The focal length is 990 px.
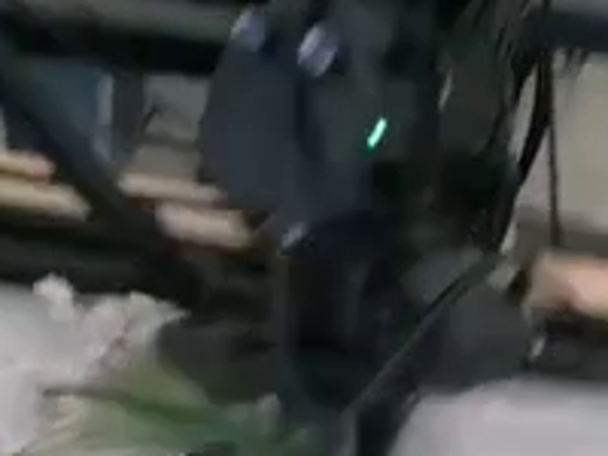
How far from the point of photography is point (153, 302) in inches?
22.61

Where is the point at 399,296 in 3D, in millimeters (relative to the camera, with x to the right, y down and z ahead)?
(39, 28, 392)

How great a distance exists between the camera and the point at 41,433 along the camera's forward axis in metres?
0.47

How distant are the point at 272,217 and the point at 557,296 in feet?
1.17

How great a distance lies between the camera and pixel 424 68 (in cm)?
34.8

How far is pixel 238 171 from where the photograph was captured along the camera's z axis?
0.35 m

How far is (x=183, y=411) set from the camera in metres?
0.50

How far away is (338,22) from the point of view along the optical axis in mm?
345

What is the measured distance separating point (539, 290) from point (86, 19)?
444 millimetres

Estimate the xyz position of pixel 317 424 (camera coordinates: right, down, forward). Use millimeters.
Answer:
(7, 86, 423)

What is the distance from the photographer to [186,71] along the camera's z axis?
88.9cm

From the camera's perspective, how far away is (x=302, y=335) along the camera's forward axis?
0.40 m

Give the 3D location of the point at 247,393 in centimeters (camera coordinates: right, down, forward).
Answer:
(-2.1, 6.5, 37.9)

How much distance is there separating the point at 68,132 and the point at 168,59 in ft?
1.16

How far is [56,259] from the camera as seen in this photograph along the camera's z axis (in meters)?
0.58
